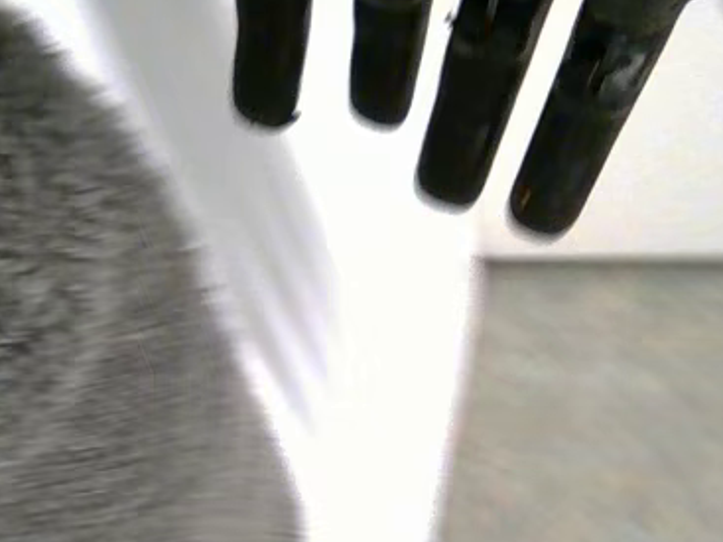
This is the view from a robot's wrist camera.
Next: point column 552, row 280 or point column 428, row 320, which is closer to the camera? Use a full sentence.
In this photo, of point column 552, row 280 and point column 428, row 320, the one closer to the camera is point column 428, row 320.

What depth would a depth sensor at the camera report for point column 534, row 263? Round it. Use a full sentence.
Along the camera's viewing axis, point column 534, row 263 is 89 centimeters out.

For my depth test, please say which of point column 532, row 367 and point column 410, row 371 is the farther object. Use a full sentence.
Out of point column 532, row 367 and point column 410, row 371, the one further from the camera is point column 532, row 367.

